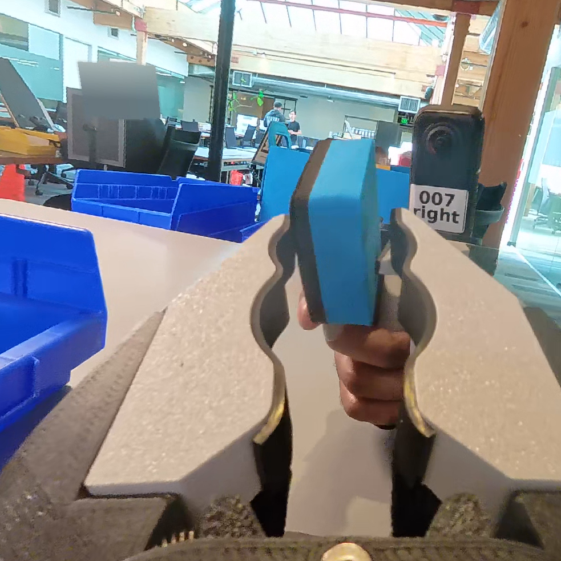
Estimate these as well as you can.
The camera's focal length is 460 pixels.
Query: Report the depth value at the point at 529,24.
A. 57.3 inches B. 271.3 inches C. 590.1 inches D. 124.7 inches
Result: A
Query: For this photo, is the point at 309,422 or the point at 523,434 closer to the camera?
A. the point at 523,434 B. the point at 309,422
Result: A
Query: How far does the camera sit from the blue block at pixel 340,237?
A. 5.3 inches B. 11.4 inches
Result: A
